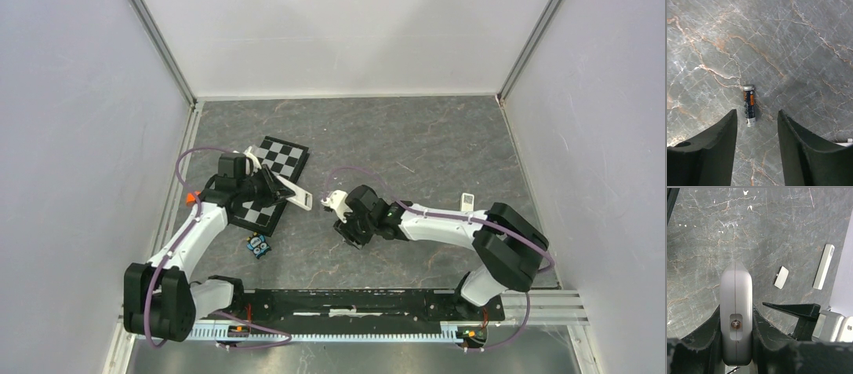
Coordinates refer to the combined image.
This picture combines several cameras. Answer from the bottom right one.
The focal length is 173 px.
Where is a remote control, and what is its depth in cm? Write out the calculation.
Pixel: (823, 267)
Edges: (816, 289), (830, 244)
Size in the image = √((830 - 816)² + (289 - 244)²) = 47 px
Physical size ≈ 15.0 cm
Distance from the camera = focal length × physical size / size in the image = 173 × 15.0 / 47 = 55.2 cm
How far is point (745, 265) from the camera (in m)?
0.318
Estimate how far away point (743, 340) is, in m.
0.089
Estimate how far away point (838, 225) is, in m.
0.603
